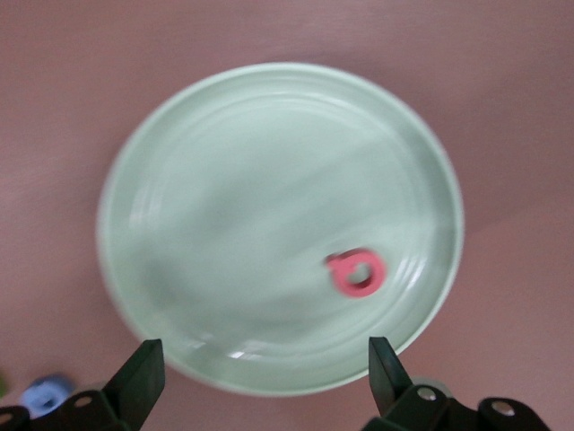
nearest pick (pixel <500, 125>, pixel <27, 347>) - pixel <500, 125>
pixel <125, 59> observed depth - 17.9 cm
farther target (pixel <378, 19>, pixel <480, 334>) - pixel <480, 334>
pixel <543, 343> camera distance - 25.2 cm
